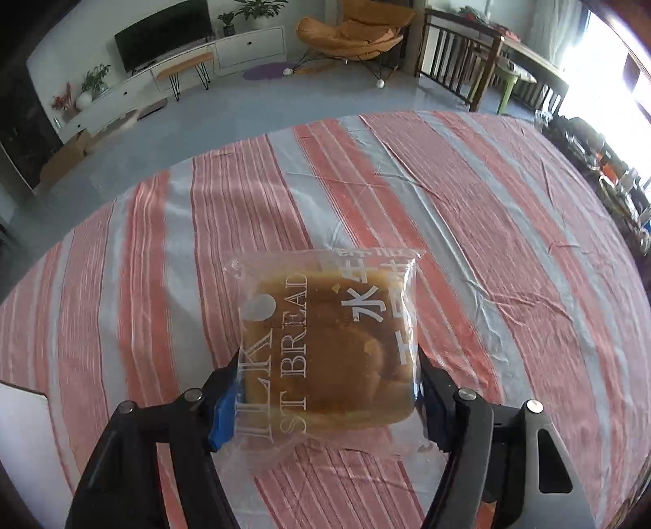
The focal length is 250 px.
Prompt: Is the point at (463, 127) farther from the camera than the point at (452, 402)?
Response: Yes.

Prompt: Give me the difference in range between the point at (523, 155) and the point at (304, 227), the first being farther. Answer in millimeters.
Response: Approx. 72 millimetres.

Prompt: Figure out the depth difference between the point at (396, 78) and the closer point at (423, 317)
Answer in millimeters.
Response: Approx. 1342 millimetres.

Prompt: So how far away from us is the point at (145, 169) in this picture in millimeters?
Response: Approx. 1073 millimetres.

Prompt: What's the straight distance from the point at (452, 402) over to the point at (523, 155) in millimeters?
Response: Approx. 383 millimetres.

